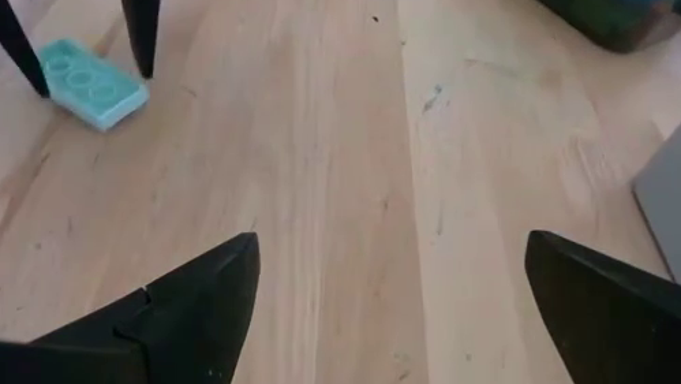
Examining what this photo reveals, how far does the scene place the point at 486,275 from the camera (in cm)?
21.9

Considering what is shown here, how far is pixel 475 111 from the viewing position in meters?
0.287

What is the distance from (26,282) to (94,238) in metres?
0.029

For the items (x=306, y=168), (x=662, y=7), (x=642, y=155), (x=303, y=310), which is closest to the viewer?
(x=303, y=310)

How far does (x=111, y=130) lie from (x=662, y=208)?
304mm

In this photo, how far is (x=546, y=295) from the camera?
96 mm

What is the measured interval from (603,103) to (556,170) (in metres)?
0.093

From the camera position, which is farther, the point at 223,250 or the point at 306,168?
the point at 306,168

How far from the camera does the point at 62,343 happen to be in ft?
0.189

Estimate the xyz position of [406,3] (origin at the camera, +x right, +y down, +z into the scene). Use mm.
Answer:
(53, -152, 350)

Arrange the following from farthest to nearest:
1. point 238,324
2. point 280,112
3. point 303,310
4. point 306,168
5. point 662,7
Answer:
point 662,7 > point 280,112 > point 306,168 > point 303,310 > point 238,324

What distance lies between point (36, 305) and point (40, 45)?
0.166 m

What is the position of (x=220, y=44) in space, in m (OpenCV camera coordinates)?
(-0.078, -0.096, 0.286)

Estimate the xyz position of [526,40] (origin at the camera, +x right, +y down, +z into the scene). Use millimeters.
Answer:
(150, -122, 348)

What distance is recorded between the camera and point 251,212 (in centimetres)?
21.8

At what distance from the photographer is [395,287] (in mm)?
207

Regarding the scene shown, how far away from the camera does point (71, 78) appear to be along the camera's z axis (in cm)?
23.2

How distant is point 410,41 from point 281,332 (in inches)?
9.01

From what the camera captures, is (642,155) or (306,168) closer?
(306,168)

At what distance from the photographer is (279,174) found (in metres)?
0.234

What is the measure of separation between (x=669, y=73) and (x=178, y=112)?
383 mm

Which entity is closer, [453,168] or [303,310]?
[303,310]

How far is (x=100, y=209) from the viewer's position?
0.207 m
